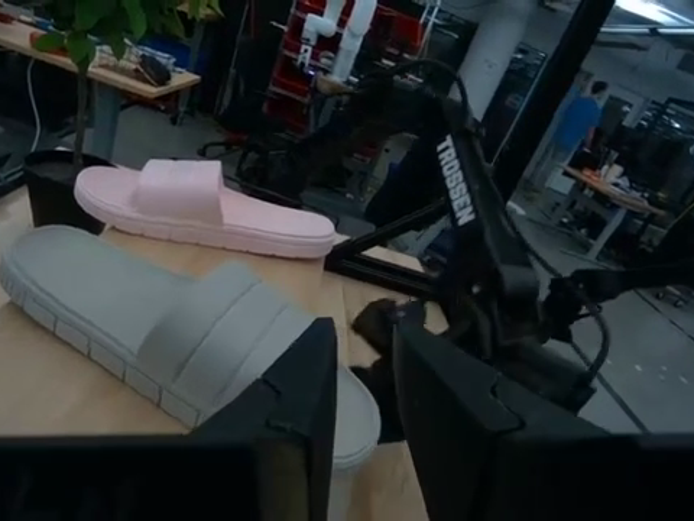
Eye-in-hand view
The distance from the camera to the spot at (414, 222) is 84 centimetres.
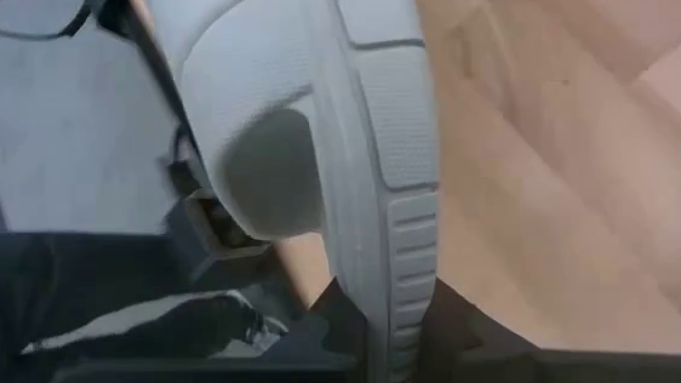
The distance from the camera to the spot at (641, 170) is 17 centimetres.
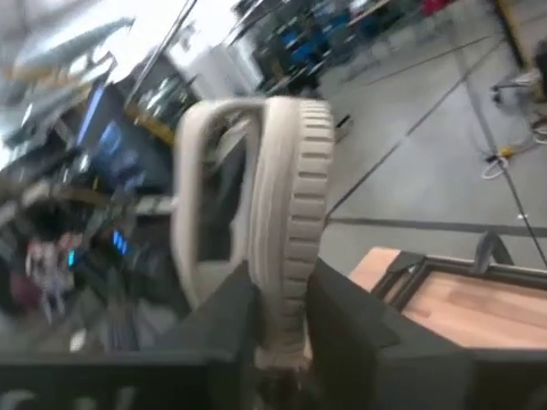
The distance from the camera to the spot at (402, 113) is 410 centimetres.
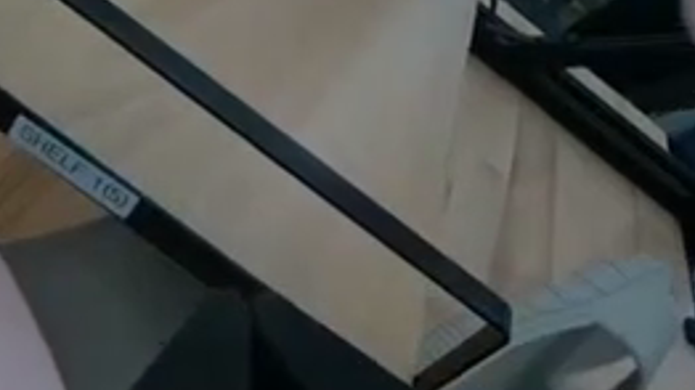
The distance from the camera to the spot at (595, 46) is 88 centimetres.
